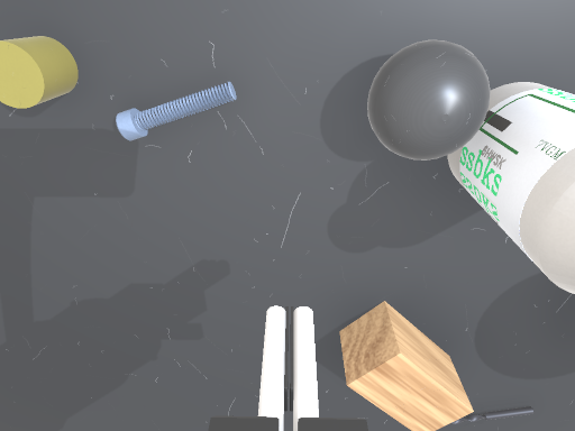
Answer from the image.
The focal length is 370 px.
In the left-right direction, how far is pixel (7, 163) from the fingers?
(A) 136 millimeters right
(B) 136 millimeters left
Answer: B
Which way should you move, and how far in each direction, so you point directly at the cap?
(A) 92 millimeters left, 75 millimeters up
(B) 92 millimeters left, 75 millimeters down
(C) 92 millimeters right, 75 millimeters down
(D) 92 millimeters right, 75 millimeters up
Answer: A
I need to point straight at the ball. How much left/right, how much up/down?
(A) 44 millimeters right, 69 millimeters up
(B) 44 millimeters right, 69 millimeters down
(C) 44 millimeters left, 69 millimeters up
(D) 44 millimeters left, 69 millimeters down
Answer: A
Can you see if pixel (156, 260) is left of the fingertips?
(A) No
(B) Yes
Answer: B
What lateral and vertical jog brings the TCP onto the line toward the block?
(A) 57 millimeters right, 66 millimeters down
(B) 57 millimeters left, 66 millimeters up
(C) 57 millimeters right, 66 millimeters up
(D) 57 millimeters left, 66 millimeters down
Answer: A
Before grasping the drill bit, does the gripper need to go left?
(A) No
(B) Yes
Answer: A
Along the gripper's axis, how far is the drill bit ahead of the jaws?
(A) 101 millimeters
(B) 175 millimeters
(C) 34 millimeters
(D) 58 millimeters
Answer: D
